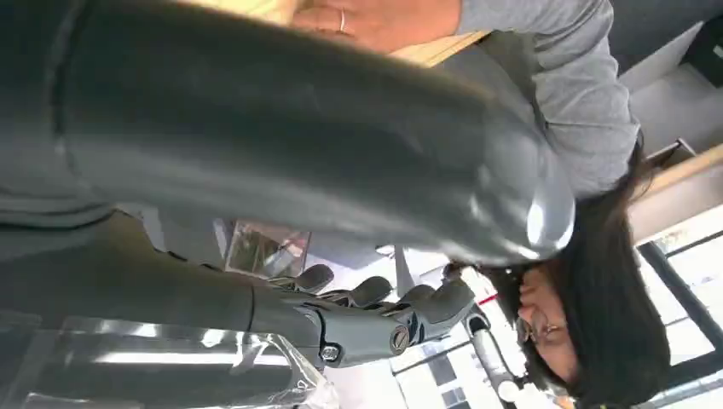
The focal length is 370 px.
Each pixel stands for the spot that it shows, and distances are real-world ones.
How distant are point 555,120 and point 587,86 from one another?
0.060 meters

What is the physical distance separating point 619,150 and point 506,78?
0.203m

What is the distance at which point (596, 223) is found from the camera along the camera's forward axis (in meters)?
0.556

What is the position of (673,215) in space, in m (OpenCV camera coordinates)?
(1.815, 0.047, 2.124)

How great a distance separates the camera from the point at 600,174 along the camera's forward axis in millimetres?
531

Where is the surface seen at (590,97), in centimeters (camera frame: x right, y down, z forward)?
(30.4, -14.6, 48.7)

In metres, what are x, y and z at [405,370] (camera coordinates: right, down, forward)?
(0.473, 1.785, 4.018)

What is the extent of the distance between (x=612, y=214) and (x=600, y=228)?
0.027 m

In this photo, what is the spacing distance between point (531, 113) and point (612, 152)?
5.17 inches

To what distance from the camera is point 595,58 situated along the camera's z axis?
1.533 ft

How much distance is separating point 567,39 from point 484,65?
0.529 feet

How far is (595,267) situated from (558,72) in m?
0.300

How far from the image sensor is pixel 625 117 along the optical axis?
49.9 cm

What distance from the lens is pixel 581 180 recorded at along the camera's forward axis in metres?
0.544

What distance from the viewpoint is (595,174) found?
1.746 ft

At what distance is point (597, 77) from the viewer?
18.72 inches

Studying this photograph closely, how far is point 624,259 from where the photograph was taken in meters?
0.550

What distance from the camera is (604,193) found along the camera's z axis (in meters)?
0.549
